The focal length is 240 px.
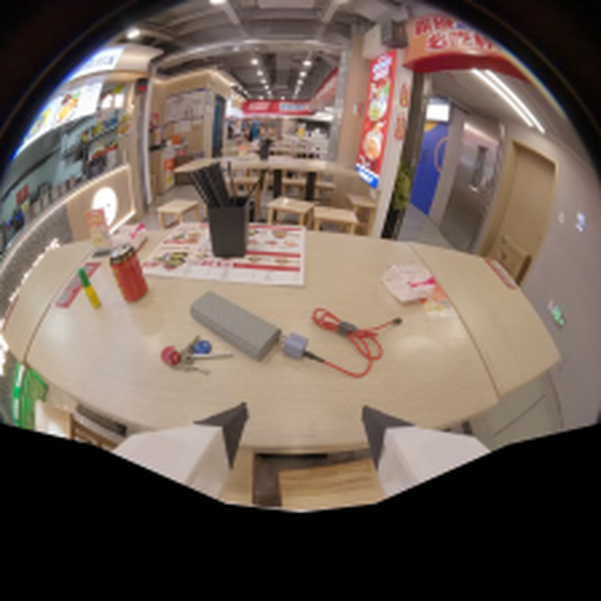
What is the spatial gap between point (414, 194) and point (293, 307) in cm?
457.6

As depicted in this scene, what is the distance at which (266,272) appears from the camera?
20.17 inches

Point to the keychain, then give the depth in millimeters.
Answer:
[186, 355], 327 millimeters

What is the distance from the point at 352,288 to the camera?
1.643 feet

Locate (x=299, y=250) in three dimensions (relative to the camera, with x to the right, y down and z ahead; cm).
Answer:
(-0.4, -13.2, 59.4)

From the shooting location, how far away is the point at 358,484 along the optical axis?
1.366 feet

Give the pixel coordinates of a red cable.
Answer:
(347,331)

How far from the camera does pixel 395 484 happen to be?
0.068 m

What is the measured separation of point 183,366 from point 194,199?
3351mm

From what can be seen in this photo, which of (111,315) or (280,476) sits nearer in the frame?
(111,315)

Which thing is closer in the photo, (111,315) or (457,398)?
(457,398)

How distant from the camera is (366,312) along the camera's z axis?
449 mm

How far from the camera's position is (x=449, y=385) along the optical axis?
330 millimetres

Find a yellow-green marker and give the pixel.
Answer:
(89, 288)

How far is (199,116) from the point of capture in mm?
3162

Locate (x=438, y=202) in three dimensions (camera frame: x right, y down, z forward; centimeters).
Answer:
(240.7, -174.0, 330.0)

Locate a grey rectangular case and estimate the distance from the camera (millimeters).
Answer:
[234,325], 354 millimeters

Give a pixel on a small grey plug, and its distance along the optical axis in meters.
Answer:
(293, 344), 0.342 meters

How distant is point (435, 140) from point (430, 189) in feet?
3.263

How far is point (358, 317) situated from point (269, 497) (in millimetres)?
809

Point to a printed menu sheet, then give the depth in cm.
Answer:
(232, 269), 50.7 cm

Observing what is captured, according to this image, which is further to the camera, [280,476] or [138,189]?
[138,189]

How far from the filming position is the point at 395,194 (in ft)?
6.896
